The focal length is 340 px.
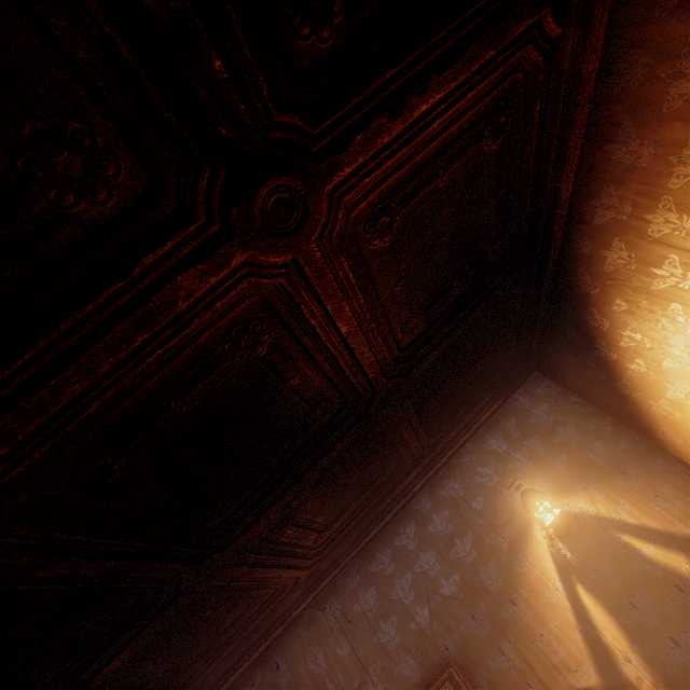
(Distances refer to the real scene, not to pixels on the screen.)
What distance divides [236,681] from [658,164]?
603cm

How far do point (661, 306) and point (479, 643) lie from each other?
138 inches

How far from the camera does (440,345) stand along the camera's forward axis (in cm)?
296

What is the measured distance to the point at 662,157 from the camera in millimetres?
1971

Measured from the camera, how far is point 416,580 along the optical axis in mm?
3859

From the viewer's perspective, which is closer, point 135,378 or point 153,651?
point 135,378

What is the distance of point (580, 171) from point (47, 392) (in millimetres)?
3222

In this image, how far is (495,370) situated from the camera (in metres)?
4.24

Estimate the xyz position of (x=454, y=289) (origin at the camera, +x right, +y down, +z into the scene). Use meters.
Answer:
(0.82, -0.42, 2.60)

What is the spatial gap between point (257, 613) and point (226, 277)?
395cm

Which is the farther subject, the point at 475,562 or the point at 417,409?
the point at 475,562

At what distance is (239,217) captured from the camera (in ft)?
4.34

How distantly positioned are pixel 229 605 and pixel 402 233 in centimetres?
353

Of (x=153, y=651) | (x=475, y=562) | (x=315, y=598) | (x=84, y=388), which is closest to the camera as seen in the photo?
(x=84, y=388)

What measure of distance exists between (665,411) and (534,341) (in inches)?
52.1

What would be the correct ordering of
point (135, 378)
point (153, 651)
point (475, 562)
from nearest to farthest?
point (135, 378) → point (153, 651) → point (475, 562)

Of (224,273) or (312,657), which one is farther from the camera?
(312,657)

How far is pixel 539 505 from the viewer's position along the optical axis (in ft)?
11.9

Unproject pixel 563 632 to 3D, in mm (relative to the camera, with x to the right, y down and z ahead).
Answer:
(2069, 2723, 3270)

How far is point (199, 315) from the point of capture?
144 cm

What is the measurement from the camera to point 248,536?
8.84ft

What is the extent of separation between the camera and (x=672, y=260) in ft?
7.61

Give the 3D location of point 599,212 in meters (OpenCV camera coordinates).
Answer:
(1.83, -0.95, 2.47)
